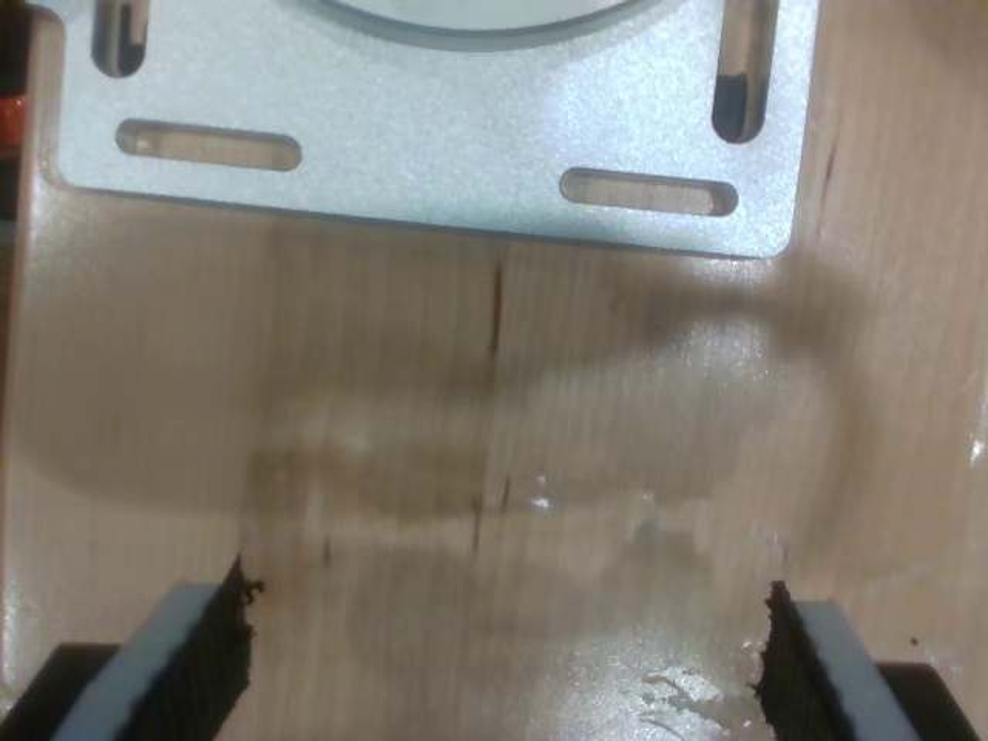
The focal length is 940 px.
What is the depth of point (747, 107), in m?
0.169
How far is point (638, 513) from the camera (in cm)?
17.8
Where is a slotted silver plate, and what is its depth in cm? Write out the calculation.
Position in the image: (450, 172)
Endpoints: (60, 128), (803, 128)
Apparent size = 803 - 60 = 743 px
Physical size: about 12.9 cm
Depth = focal length * physical size / apparent size = 940 * 12.9 / 743 = 16.3 cm
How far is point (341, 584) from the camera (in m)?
0.177
